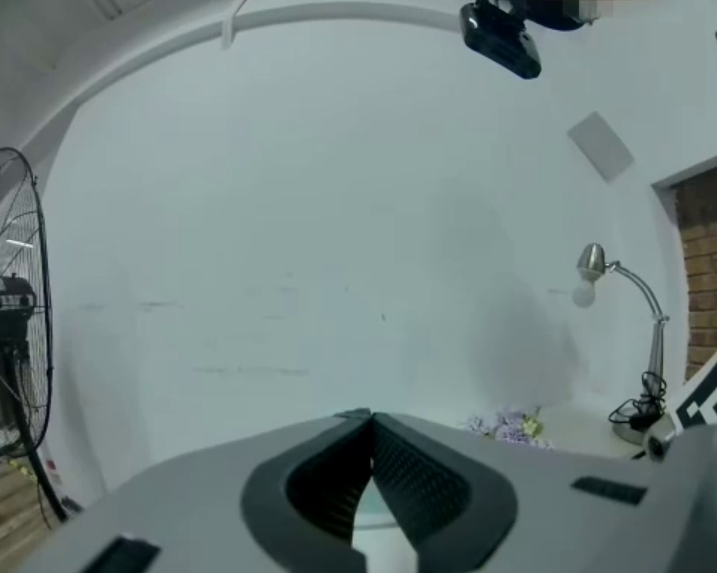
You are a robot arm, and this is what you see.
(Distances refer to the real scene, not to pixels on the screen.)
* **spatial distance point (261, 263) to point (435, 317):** 392 millimeters
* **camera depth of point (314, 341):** 455 millimeters
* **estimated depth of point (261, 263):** 473 millimeters
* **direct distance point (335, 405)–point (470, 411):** 309 millimeters
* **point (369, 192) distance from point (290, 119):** 306 millimeters
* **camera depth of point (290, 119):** 517 millimeters
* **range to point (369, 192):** 493 millimeters
